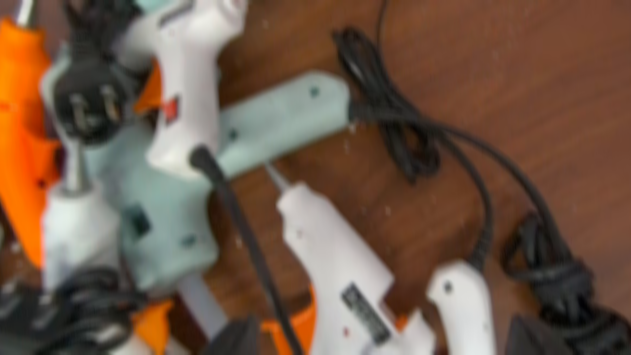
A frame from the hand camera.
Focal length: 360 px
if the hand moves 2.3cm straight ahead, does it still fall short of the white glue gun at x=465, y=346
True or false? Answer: true
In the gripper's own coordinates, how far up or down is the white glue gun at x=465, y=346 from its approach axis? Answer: 7.6cm down
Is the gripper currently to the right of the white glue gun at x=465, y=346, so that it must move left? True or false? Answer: false
